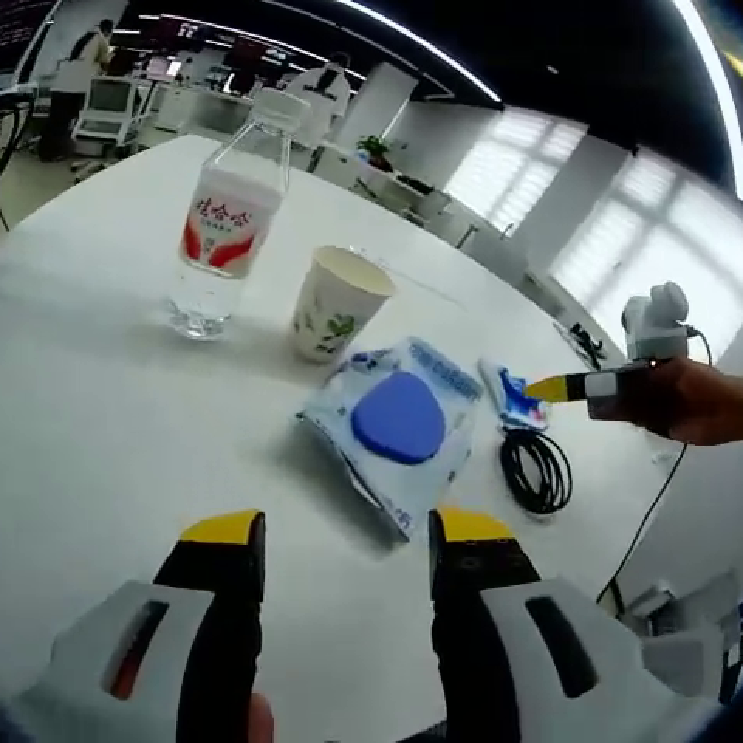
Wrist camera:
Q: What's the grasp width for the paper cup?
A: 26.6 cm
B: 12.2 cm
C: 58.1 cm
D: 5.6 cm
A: D
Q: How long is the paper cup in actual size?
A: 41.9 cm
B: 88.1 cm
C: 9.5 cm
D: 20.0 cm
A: C
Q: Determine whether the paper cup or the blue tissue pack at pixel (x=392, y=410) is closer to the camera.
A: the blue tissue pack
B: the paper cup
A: B
